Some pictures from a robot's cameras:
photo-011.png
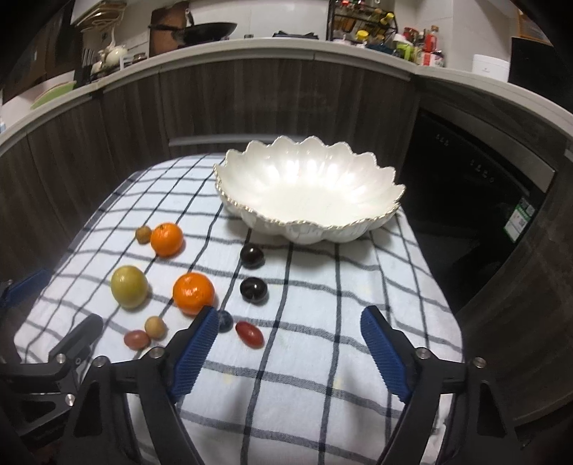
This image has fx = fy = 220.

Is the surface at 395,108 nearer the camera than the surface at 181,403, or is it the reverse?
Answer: the surface at 181,403
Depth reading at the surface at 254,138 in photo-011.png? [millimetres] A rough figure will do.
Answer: 773 millimetres
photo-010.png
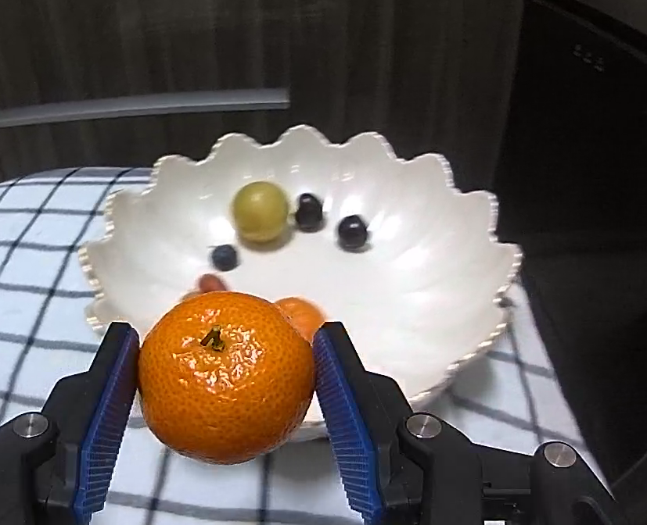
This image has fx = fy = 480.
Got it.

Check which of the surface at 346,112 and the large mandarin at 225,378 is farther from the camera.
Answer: the surface at 346,112
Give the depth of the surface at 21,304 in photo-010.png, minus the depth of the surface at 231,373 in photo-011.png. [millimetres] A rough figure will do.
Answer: 162 millimetres
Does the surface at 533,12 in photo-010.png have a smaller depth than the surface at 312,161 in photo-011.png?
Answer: no
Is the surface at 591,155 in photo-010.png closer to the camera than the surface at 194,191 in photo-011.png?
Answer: no
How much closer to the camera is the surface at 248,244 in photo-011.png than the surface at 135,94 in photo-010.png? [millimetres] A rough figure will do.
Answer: 493 millimetres
